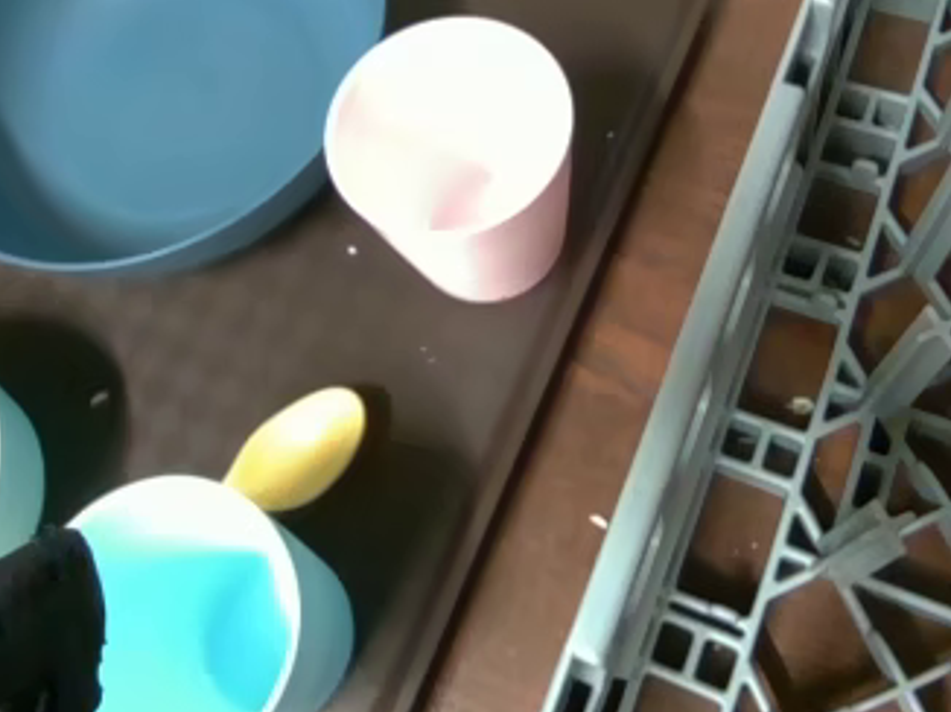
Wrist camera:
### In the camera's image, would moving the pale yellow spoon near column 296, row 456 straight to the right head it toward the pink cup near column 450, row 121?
Yes

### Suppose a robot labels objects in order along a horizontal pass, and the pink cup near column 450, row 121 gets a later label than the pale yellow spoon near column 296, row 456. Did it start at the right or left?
Left

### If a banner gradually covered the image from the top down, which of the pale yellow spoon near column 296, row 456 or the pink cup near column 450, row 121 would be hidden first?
The pink cup

